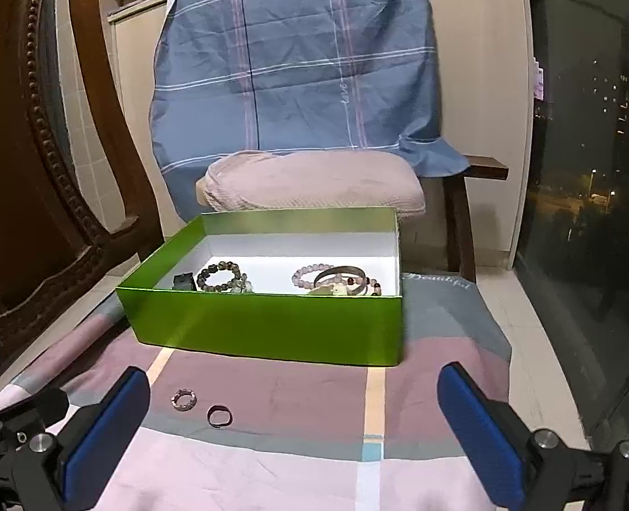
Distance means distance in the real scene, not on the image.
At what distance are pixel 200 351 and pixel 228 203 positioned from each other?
0.913 feet

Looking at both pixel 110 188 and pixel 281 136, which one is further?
pixel 110 188

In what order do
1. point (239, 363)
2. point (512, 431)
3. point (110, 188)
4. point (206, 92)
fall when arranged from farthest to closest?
point (110, 188) → point (206, 92) → point (239, 363) → point (512, 431)

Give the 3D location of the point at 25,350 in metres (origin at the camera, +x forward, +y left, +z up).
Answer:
(0.240, 0.282, -0.090)

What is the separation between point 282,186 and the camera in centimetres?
52.7

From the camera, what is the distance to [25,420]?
97mm

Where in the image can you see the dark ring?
[219,415]

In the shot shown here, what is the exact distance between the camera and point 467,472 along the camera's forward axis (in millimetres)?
180

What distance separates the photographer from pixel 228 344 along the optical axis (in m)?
0.302

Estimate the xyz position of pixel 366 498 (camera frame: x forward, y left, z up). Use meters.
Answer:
(0.175, -0.035, -0.152)

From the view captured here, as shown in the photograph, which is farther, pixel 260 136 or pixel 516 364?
pixel 260 136

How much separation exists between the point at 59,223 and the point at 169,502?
29.6 centimetres

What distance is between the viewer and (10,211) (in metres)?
0.236

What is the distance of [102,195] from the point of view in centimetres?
115.7

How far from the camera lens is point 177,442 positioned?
0.725ft

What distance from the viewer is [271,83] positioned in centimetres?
99.7

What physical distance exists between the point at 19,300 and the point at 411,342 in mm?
378

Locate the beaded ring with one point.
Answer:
[184,400]

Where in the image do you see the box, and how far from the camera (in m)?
(268,323), 0.279 m

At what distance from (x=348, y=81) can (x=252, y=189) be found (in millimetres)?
663
